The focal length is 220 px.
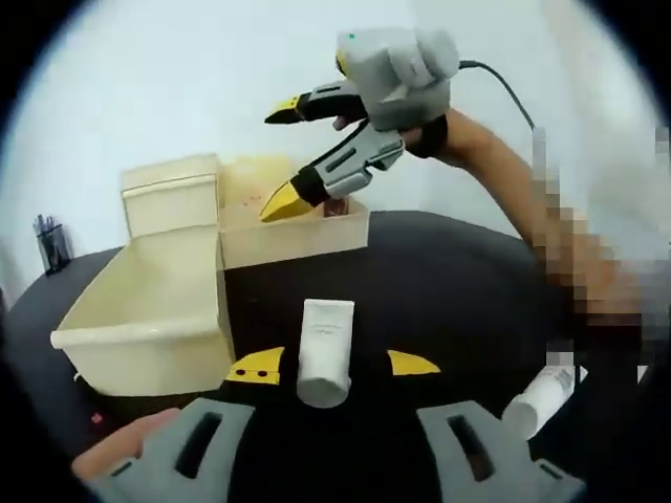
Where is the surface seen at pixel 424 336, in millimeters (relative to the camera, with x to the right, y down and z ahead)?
(66, 67, 157)

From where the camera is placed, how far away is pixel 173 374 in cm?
8.2

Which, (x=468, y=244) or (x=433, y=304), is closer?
(x=433, y=304)

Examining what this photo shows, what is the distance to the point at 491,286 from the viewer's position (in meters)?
0.23

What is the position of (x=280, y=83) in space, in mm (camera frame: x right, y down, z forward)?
(-135, -382, 384)

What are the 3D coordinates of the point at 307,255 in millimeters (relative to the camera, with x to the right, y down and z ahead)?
(-45, 5, 307)

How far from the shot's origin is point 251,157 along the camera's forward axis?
0.34 meters

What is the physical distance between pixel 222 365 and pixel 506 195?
0.850 ft

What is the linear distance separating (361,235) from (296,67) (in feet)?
1.42

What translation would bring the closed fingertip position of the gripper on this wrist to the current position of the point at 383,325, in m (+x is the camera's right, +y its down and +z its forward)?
(0.038, 0.010, 0.049)

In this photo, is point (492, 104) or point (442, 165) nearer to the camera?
point (492, 104)

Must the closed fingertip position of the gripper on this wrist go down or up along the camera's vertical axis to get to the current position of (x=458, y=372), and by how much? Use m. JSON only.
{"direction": "down", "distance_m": 0.031}

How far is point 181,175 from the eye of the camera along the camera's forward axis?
0.639 ft

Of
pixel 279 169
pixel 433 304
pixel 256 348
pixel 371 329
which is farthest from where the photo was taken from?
pixel 279 169

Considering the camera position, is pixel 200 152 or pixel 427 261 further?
pixel 200 152

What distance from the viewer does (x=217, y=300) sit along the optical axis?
4.25 inches

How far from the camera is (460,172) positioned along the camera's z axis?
0.55 metres

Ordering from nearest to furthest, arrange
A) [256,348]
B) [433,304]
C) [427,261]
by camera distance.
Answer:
1. [256,348]
2. [433,304]
3. [427,261]

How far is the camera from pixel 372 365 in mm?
131

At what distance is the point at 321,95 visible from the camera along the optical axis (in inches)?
7.03

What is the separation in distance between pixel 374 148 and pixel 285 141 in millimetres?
377

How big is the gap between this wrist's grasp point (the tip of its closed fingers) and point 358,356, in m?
0.03

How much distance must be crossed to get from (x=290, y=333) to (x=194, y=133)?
1.464ft

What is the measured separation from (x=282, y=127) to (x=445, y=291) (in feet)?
1.49

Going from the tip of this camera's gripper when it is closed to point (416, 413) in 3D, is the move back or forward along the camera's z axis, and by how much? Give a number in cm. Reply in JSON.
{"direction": "back", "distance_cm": 7.0}

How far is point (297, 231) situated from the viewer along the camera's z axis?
0.940 ft

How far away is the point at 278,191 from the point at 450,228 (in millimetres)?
453
